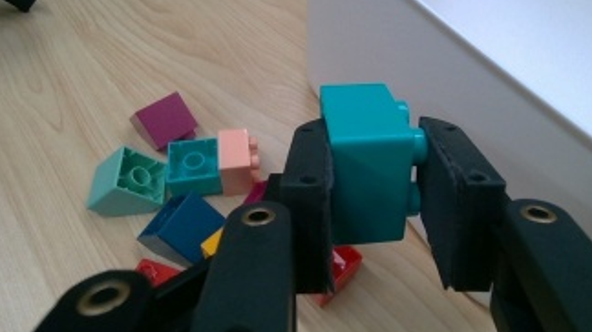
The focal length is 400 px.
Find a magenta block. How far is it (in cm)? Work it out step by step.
Position in the image: (165, 123)
Edge pixels: (143, 136), (188, 113)
Apparent size = √((188 − 143)² + (136 − 113)²) = 51 px
Real size ≈ 3.3 cm
Depth = focal length × real size ÷ apparent size = 400 × 3.3 ÷ 51 = 25.9 cm
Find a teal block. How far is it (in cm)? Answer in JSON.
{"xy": [377, 145], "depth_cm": 9.2}
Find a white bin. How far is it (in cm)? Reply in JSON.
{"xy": [543, 35], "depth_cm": 30.9}
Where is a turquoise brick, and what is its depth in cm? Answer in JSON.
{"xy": [190, 168], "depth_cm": 24.7}
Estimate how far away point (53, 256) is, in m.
0.22
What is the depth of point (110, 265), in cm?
22.3
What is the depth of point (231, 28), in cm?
38.3
